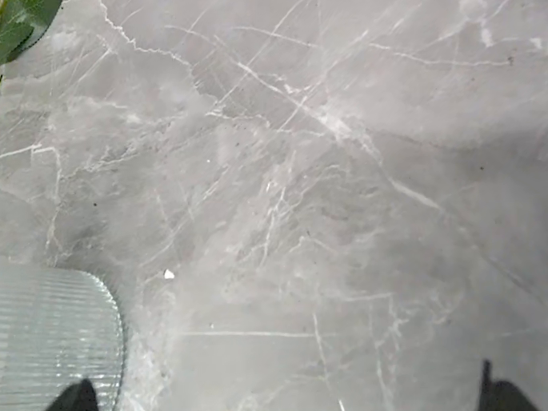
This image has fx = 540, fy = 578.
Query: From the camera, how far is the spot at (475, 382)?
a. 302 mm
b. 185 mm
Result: b
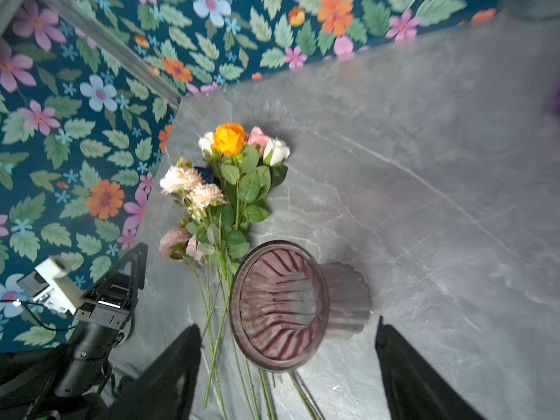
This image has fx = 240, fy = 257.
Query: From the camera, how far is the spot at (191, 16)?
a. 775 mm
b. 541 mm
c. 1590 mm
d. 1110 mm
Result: b
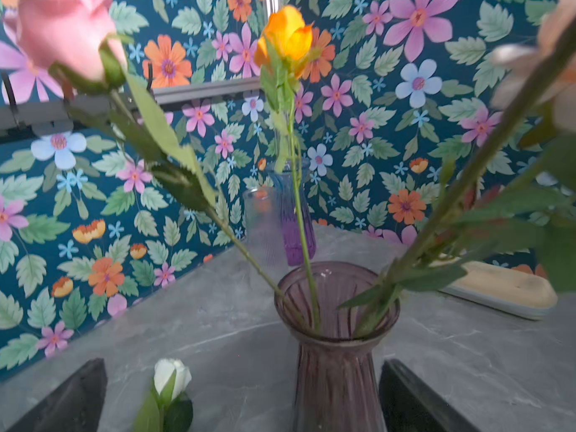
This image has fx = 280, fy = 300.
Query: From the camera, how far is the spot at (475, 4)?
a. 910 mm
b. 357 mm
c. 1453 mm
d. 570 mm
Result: d
